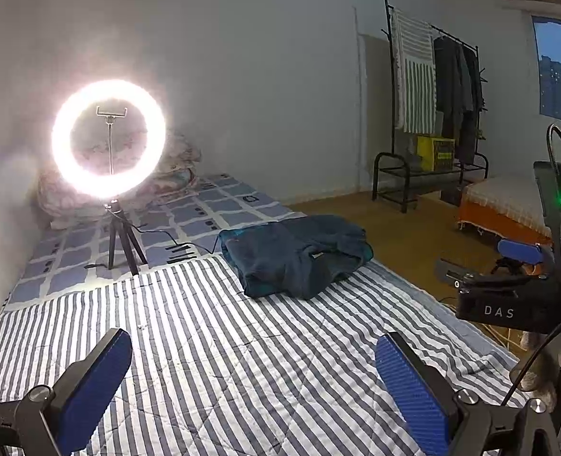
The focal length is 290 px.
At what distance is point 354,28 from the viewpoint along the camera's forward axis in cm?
196.7

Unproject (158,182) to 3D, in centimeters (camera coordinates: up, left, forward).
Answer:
(19.6, 49.6, 113.0)

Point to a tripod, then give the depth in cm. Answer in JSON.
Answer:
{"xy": [109, 140], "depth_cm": 54.1}

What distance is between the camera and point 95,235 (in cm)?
92.3

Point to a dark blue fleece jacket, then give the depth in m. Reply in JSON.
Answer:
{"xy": [299, 259], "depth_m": 0.594}

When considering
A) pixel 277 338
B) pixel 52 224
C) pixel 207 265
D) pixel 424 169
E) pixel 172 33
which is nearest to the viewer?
pixel 277 338

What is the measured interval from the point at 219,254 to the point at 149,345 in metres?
0.358

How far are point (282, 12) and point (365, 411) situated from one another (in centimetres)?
223.3

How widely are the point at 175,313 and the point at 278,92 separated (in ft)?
5.727

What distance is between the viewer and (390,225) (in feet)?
5.853

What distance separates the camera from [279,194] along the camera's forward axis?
2.108 meters

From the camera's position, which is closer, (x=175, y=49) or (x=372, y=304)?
(x=372, y=304)

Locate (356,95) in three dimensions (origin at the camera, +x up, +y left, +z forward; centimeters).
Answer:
(108.3, -64.0, 218.2)

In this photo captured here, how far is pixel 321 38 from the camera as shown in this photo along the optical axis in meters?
1.874

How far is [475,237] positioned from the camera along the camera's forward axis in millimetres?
1653

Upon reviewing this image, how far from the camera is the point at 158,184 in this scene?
113.8 centimetres

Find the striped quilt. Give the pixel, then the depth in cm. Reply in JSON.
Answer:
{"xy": [211, 376], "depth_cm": 38.6}

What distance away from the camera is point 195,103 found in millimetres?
1618

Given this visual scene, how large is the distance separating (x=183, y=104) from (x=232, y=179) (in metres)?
0.566
